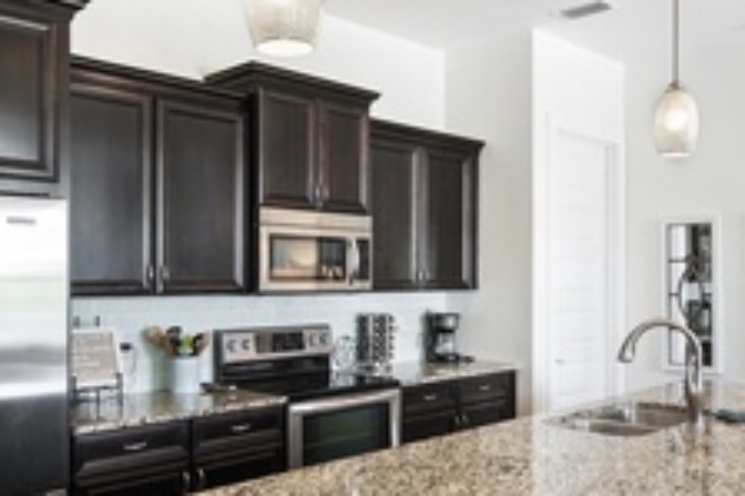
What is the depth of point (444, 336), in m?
5.031
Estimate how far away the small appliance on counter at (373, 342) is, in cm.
465.2
